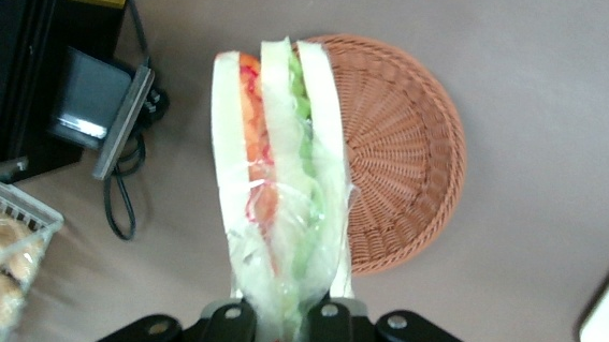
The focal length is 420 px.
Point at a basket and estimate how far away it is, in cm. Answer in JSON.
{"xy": [400, 116], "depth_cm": 51.2}
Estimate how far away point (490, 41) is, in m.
0.50
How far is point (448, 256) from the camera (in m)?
0.56
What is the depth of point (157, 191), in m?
0.59
